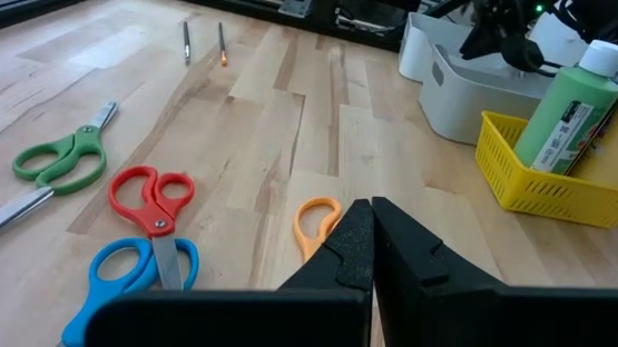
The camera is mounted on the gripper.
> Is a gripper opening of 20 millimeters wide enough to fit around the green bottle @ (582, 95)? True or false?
False
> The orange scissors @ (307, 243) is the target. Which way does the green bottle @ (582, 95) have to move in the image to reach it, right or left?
left
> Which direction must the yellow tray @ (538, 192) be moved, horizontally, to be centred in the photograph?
left
